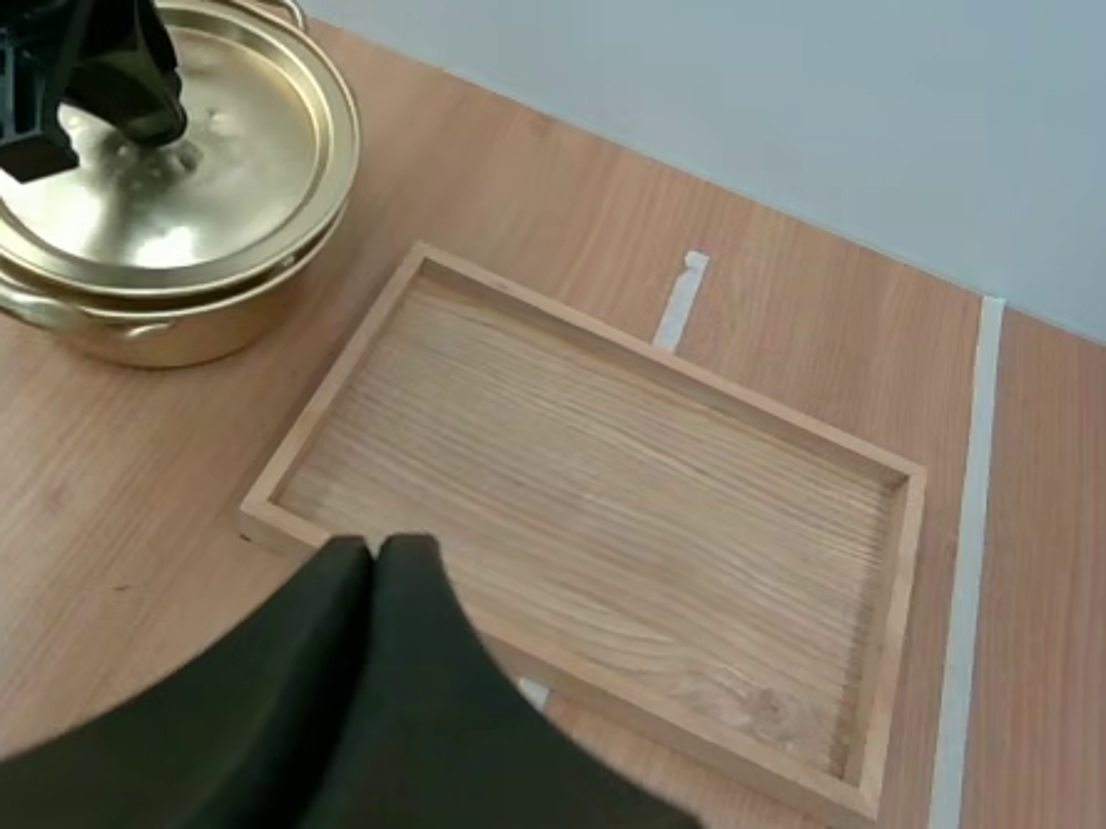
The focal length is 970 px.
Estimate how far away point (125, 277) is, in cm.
36.7
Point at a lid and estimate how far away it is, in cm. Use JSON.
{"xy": [193, 217], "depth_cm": 38.9}
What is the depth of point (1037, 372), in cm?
51.4
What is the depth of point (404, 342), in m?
0.448
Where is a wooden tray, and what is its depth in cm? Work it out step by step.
Pixel: (673, 548)
Edges: (328, 376), (899, 659)
Apparent span = sqrt((899 - 328)^2 + (659 - 376)^2) = 637 px
True span: about 25.8 cm
Distance from the camera = focal length * true span / apparent span = 970 * 25.8 / 637 = 39.3 cm
